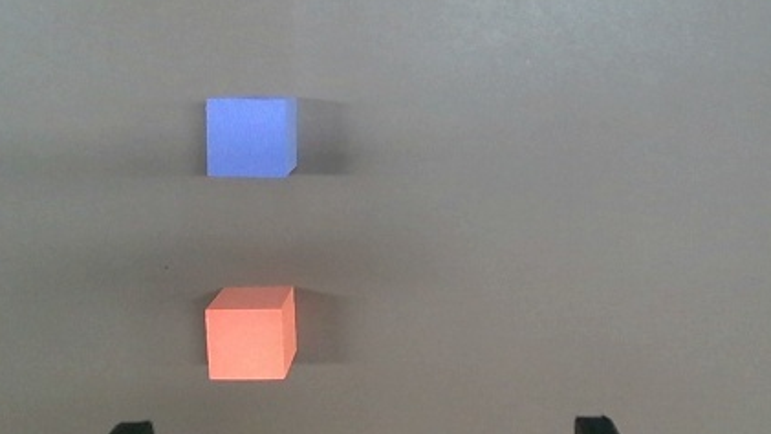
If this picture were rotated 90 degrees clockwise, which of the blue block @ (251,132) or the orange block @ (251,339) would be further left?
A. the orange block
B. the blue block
A. the orange block
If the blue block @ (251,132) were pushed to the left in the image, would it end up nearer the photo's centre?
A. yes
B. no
B. no
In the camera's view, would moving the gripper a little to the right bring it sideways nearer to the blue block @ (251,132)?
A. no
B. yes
A. no
